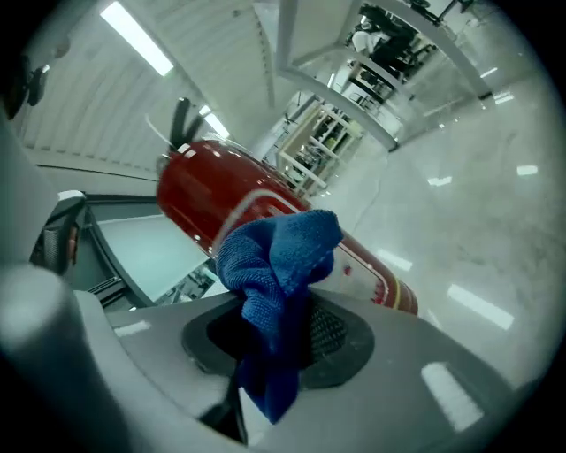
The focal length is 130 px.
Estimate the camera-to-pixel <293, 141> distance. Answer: It's 1.43 meters away.
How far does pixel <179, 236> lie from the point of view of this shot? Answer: The camera is 1.88 meters from pixel <179, 236>.
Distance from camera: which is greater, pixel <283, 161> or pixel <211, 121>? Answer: Pixel <211, 121>, by depth.
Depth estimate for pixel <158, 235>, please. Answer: 1.54 meters or so.
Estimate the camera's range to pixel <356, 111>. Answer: Roughly 0.47 meters.
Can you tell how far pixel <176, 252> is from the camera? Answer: The camera is 1.58 meters from pixel <176, 252>.
